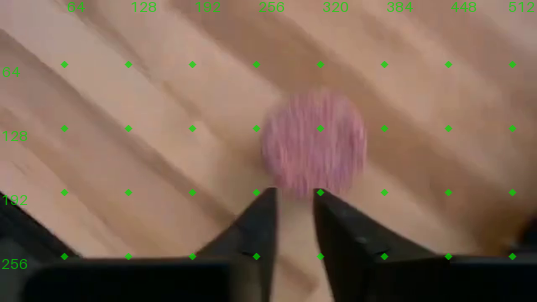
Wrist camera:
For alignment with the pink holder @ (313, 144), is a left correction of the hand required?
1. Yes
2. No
2
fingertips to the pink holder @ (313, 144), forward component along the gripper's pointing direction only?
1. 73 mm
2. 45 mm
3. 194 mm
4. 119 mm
2
